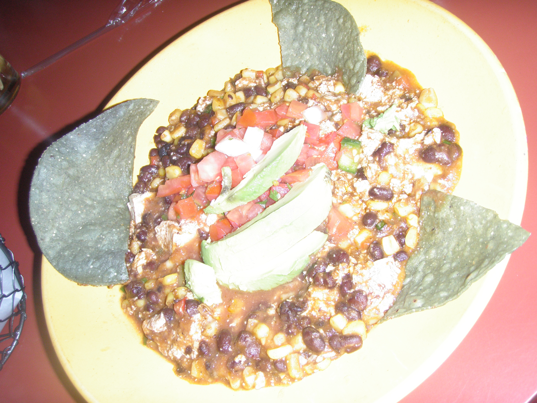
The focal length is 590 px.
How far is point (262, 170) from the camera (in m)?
0.311
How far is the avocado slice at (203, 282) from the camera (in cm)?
29.9
